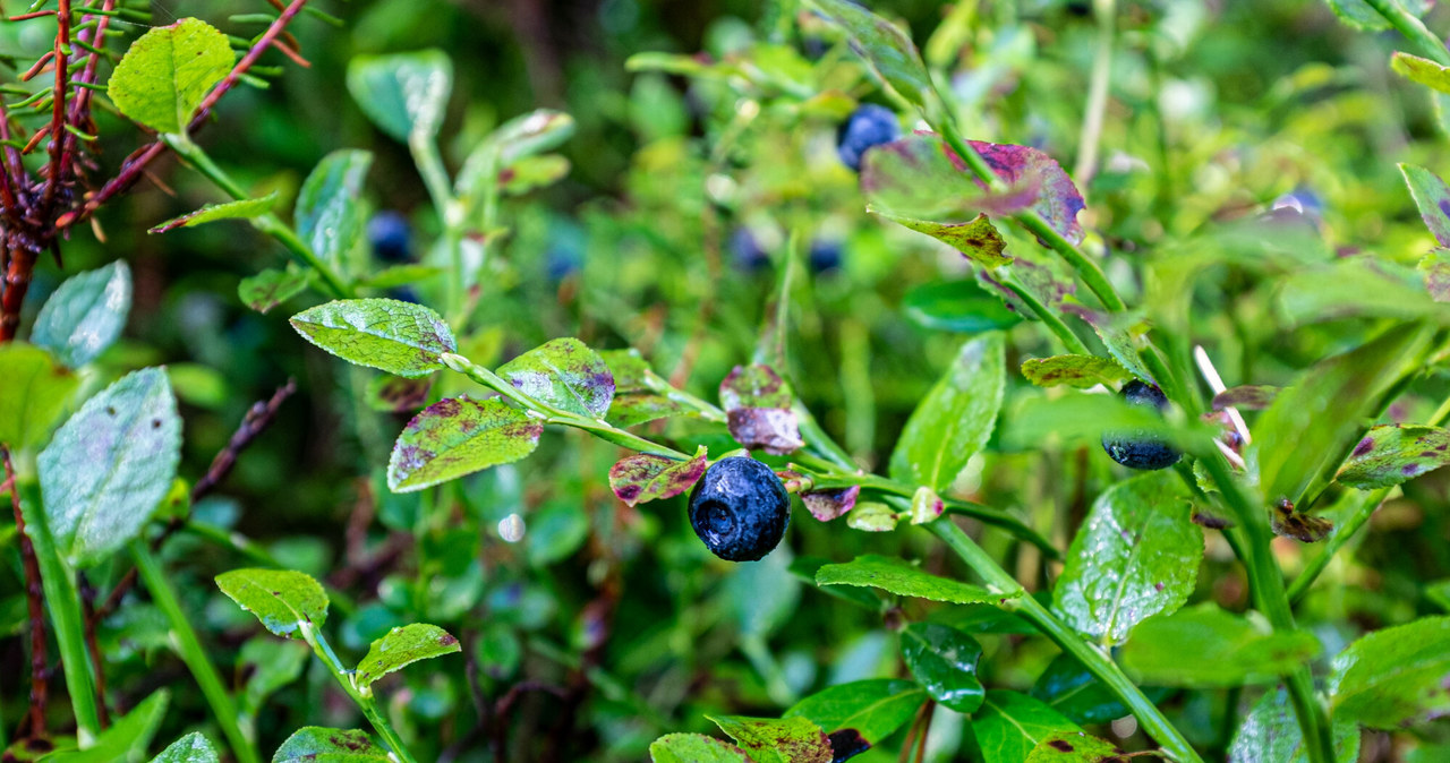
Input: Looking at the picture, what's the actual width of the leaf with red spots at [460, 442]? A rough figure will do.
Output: 6 millimetres.
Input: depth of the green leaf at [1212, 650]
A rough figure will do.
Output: 66 millimetres.
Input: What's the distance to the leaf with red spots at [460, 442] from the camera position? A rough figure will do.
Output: 84 millimetres.
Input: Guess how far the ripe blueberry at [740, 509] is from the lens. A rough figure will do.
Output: 88 millimetres.
